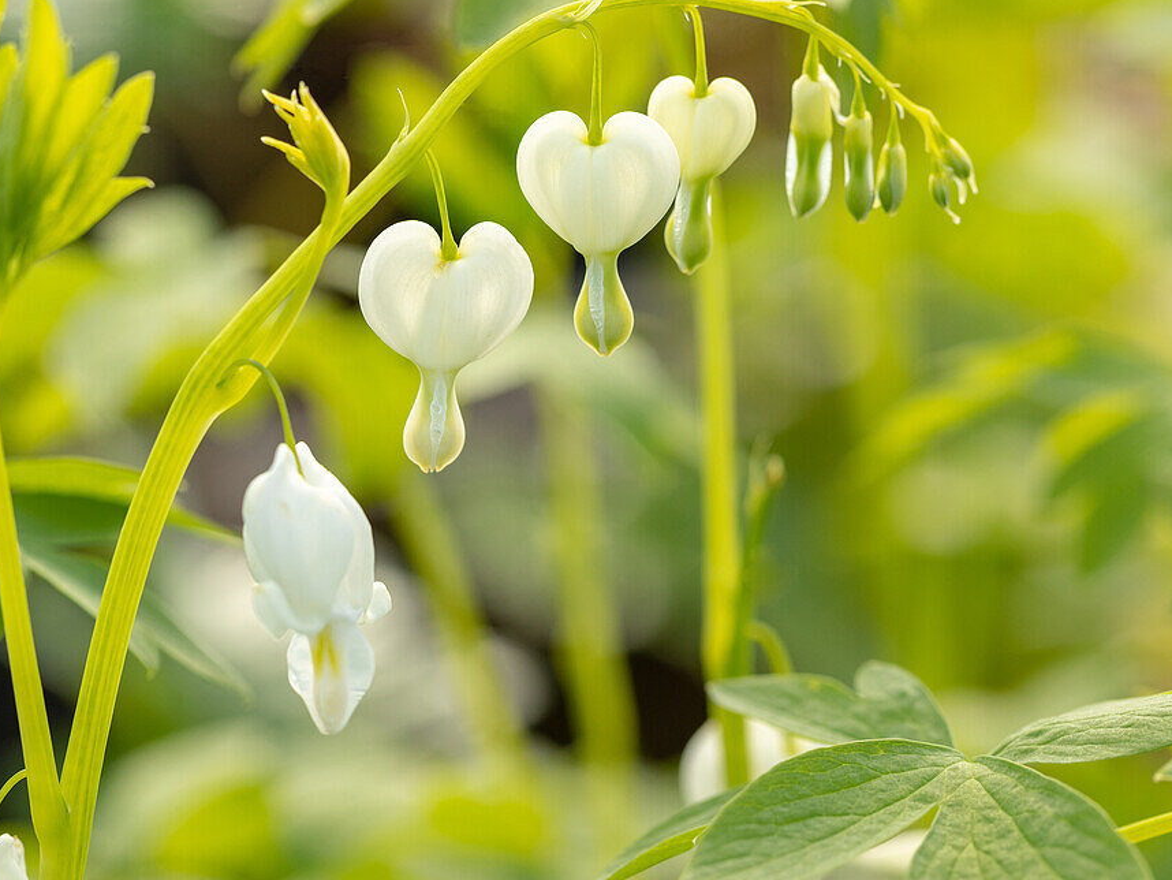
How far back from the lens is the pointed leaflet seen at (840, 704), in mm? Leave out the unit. 267
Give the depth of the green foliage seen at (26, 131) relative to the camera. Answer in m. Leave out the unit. 0.247
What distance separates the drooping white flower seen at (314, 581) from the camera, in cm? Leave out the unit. 22.9
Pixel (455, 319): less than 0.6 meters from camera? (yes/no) yes
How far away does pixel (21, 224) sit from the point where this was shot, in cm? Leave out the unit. 24.8
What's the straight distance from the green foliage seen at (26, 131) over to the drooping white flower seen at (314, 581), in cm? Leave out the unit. 6.5
